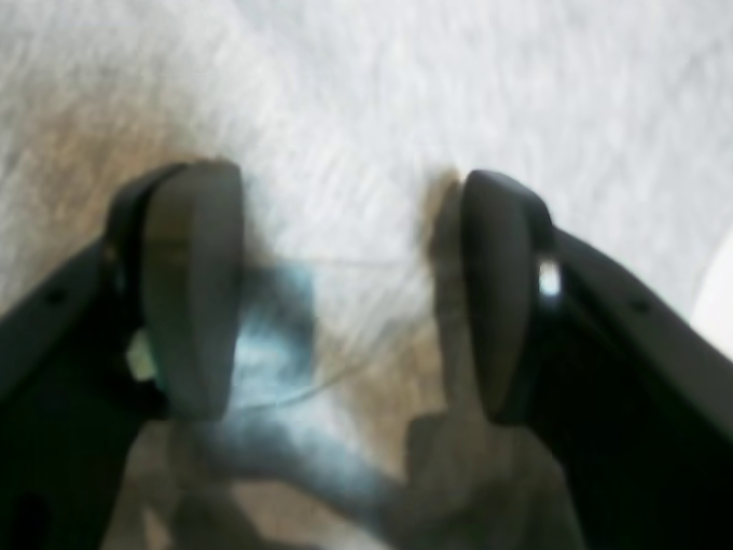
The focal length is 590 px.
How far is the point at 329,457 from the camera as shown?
0.390ft

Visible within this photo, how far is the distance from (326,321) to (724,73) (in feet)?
0.30

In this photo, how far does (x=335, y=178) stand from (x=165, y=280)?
0.152 ft

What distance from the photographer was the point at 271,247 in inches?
4.49

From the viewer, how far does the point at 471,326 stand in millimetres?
118

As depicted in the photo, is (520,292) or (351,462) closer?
(520,292)

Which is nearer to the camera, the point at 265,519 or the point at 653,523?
the point at 653,523

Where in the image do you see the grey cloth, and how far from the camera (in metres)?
(196, 29), 0.108 metres

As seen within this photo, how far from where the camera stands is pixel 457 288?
118 millimetres

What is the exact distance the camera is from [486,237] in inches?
3.80

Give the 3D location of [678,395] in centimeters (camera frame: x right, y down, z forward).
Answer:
(3.3, 1.3, 6.4)

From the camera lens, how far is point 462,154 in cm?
11.5

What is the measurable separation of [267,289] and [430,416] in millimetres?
41

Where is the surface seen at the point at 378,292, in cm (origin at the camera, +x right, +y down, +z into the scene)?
(0.2, 0.3, 11.7)

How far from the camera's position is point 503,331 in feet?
0.30

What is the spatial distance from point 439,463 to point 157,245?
7.3cm

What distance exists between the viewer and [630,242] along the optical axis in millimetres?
120
